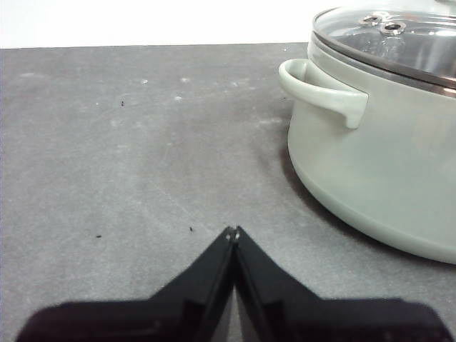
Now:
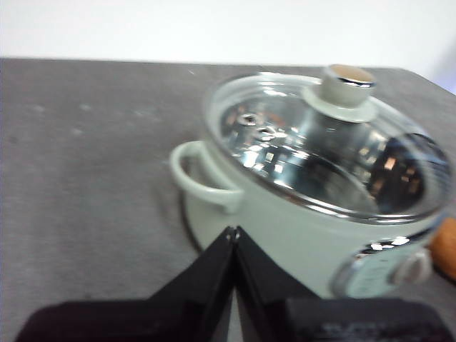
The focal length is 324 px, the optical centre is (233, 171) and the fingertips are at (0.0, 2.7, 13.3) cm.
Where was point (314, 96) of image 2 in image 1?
out of view
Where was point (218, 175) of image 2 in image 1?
[334, 82]
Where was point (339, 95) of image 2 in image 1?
out of view
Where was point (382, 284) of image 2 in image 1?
out of view
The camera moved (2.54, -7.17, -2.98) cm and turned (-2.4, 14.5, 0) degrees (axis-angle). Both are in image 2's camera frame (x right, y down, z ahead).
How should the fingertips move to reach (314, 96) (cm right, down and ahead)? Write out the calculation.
In image 1: out of view, so can't triangulate
Depth ~ 28.2 cm
Right of the camera = (x - centre x) * depth / focal length = (314 - 233) * 28.2 / 324 = 7.0 cm
Down from the camera = (y - centre y) * depth / focal length = (96 - 171) * 28.2 / 324 = -6.5 cm
From the fingertips = (right, down, depth) - fingertips = (7.0, -6.5, 28.2) - (0.0, 2.7, 13.3) = (7.0, -9.2, 14.9) cm
Between the fingers? no
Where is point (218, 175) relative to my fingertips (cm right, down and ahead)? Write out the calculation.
In image 1: (334, 82)
Lens distortion: small
Corrected for the turn = (334, 82) rotated by (2.4, -14.5, 0) degrees = (250, 71)
Disparity in y = 71 - 175 = -104 px
Pixels from centre = 71 - 171 = -100 px
Depth = (focal length * move down - pixels from centre * move ahead) / disparity = (324 * (-7.17) - (-100) * (-2.98)) / (-104) = (-2323.08 - 298) / (-104) = -2621.08 / (-104) = 25.2 cm
Right of the camera = (x - centre x) * depth / focal length = (218 - 233) * 25.2 / 324 = -1.2 cm
Down from the camera = (y - centre y) * depth / focal length = (175 - 171) * 25.2 / 324 = 0.3 cm
From the fingertips = (right, down, depth) - fingertips = (-1.2, 0.3, 25.2) - (0.0, 2.7, 13.3) = (-1.2, -2.4, 11.9) cm
Between the fingers? no
